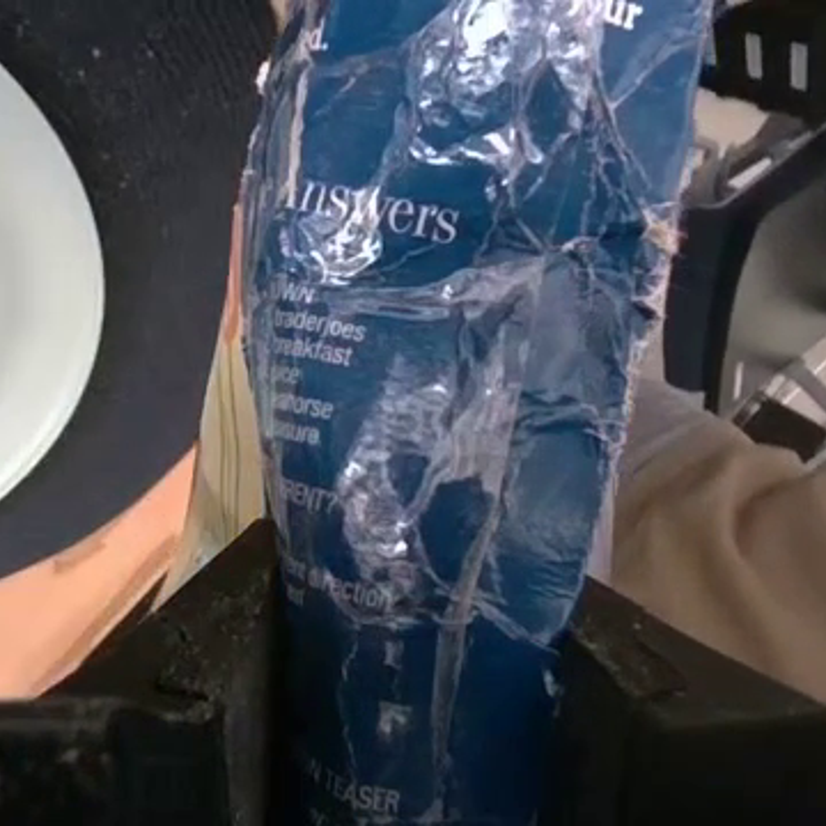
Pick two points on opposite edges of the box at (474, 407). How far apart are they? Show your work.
True size ~ 3.6 cm
Opposite edges: (248, 373), (625, 430)
Size in pixels = sqrt((625 - 248)**2 + (430 - 373)**2) = 381 px
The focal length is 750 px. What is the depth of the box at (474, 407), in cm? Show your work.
Depth = focal length * true size / size in pixels = 750 * 3.6 / 381 = 7.1 cm
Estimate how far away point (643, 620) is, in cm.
7.3
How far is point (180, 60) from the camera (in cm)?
31.4
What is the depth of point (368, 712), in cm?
7.2
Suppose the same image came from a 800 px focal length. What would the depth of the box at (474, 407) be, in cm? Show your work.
Depth = focal length * true size / size in pixels = 800 * 3.6 / 381 = 7.6 cm
